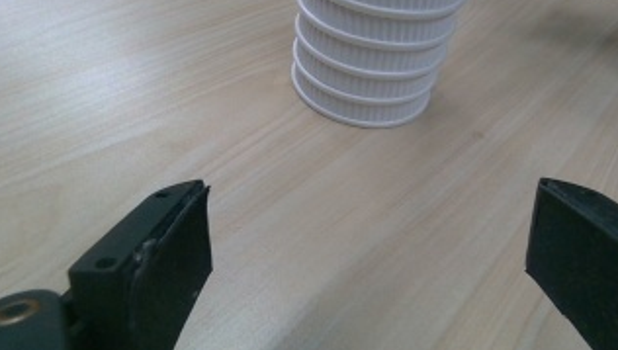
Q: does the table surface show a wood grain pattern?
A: Yes, a pale wood grain runs across the table surface.
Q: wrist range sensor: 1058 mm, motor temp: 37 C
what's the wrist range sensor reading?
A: The wrist range sensor reads 1058 mm.
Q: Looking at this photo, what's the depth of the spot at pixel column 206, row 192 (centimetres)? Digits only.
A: 9.9
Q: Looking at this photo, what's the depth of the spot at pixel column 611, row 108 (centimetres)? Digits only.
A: 25.1
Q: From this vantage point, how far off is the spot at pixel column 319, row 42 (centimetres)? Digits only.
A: 19.5
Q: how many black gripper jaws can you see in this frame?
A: Two black jaws are visible, one on each side.
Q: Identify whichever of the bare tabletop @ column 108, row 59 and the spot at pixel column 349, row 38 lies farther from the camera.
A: bare tabletop @ column 108, row 59
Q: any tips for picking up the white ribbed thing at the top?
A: Close on its sides slowly with light force and keep it upright, in case it's a loose stack or crushes easily.
